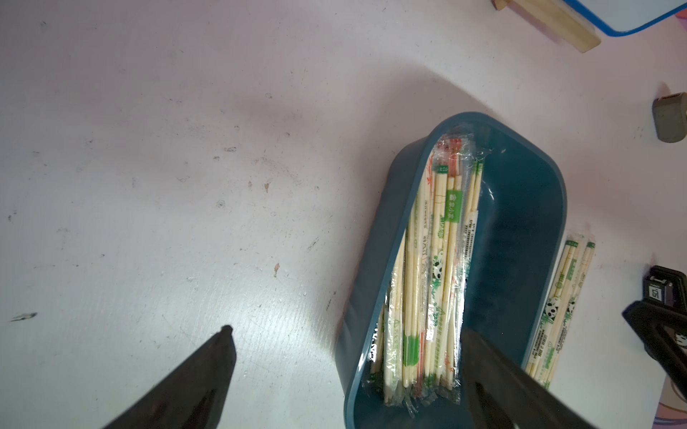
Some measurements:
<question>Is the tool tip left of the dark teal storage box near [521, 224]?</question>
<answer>Yep.</answer>
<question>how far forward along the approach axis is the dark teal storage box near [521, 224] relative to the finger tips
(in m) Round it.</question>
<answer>Roughly 0.15m ahead of the tips.</answer>
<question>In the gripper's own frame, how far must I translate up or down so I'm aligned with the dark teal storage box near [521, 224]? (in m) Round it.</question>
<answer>Shift 0.03m down.</answer>
